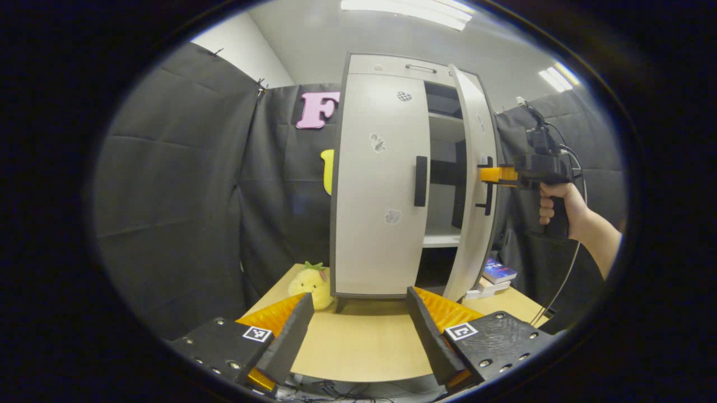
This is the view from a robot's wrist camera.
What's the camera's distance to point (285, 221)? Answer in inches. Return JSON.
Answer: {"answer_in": 38.0}
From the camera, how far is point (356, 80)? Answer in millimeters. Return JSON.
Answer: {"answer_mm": 461}
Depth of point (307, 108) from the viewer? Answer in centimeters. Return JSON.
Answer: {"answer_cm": 95.3}
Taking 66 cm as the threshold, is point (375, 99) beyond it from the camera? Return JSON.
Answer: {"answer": false}
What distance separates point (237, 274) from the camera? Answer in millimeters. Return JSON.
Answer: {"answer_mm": 829}
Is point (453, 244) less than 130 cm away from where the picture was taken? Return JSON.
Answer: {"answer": true}
